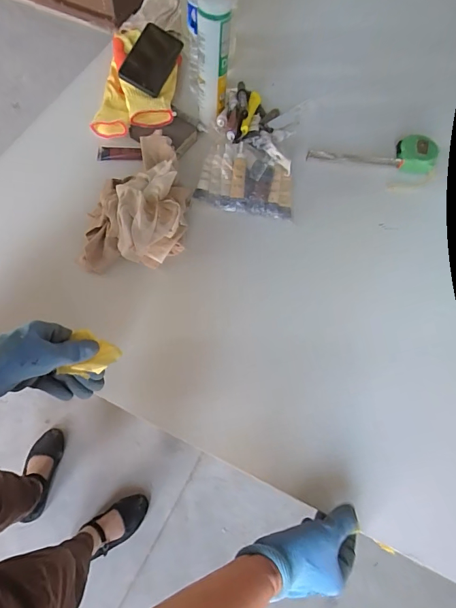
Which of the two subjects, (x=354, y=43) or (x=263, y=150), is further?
(x=354, y=43)

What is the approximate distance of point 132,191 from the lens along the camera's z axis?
59.1 cm

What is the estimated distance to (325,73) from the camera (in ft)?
2.688

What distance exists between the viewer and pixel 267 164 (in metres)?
0.621

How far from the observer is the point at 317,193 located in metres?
0.668

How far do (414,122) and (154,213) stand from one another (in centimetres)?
61.1

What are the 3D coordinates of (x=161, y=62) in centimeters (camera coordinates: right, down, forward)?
(-13.1, -47.7, 76.2)

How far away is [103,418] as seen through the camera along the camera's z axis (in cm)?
124.3

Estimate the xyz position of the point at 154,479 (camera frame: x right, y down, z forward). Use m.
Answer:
(-0.227, 0.542, 1.191)

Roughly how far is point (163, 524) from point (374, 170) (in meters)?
1.090

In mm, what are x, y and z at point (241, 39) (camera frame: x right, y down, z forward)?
(30, -562, 821)

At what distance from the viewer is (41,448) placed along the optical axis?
1.189 m

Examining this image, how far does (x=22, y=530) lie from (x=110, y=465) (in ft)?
0.949

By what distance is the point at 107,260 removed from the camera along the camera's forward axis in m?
0.587

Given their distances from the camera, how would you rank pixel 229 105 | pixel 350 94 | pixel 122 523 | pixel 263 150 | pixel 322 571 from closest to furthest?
pixel 322 571 → pixel 263 150 → pixel 229 105 → pixel 350 94 → pixel 122 523

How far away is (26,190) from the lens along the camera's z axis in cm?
65.5

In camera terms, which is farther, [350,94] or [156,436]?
[156,436]

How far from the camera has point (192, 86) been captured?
0.754 meters

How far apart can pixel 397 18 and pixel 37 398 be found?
1.491 meters

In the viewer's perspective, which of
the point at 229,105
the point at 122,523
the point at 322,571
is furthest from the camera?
the point at 122,523

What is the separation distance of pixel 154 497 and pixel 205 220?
924 millimetres

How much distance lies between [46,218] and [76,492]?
3.012ft
